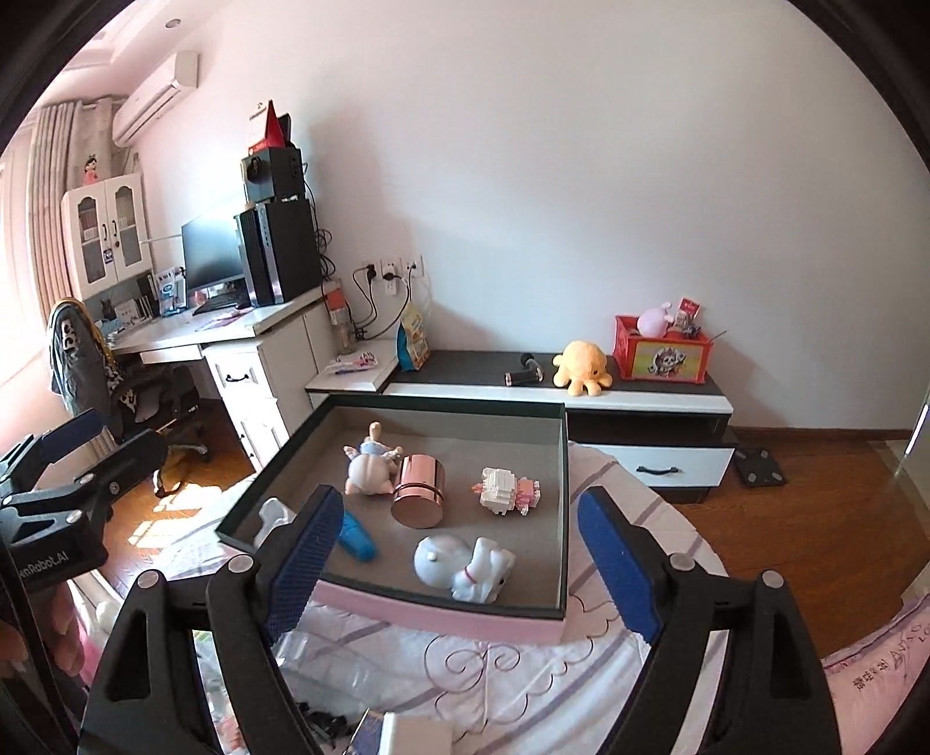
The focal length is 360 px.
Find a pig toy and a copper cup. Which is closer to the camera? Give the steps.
Pig toy: at (367, 465), depth ≈ 33.0 cm
Copper cup: at (419, 491), depth ≈ 29.0 cm
Depths: 29.0 < 33.0
Answer: copper cup
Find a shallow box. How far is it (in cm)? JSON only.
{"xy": [561, 482], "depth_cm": 29.5}
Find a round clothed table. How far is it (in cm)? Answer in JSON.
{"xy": [523, 674], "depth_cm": 18.5}
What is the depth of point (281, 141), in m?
0.94
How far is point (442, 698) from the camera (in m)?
0.17
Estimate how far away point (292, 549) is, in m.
0.07
